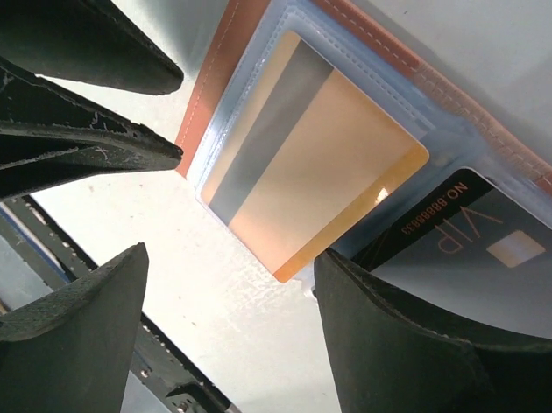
If the black VIP card at pixel (472, 237) were pushed to the right in the image, would it end up nearer the photo's centre? Return JSON. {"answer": "no"}
As a shutter curtain closes across the frame starting from the right, which is hidden last, the gold credit card at pixel (306, 167) or the black VIP card at pixel (472, 237)? Return JSON. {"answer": "the gold credit card"}
Sorting by position in the frame with the lowest in the image listed first, which of the black VIP card at pixel (472, 237) or the gold credit card at pixel (306, 167) comes first? Return JSON. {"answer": "the black VIP card"}
With y measured downward from the top of the image, whose center has the higher y number, the gold credit card at pixel (306, 167) or the black VIP card at pixel (472, 237)? Return JSON. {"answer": "the black VIP card"}
